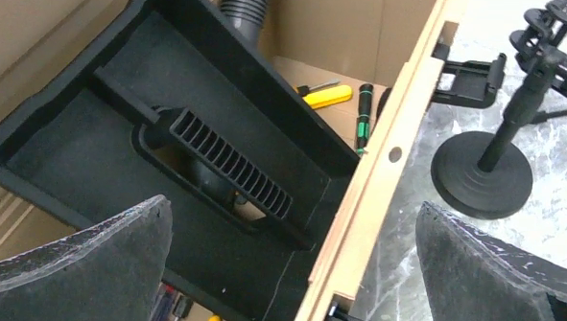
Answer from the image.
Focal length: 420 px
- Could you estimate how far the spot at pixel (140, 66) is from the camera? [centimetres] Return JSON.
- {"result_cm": 34.7}
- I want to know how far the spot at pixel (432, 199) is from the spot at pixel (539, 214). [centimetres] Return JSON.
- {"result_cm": 11.5}
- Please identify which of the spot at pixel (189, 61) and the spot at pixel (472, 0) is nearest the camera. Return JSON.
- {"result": "spot at pixel (189, 61)"}
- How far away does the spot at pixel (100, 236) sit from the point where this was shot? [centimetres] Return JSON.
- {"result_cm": 10.4}
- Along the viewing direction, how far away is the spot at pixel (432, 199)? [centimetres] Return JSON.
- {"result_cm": 45.0}
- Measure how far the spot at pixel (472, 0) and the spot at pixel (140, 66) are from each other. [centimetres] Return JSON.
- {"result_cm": 52.5}
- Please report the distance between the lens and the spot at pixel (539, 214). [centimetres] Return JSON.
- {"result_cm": 42.8}
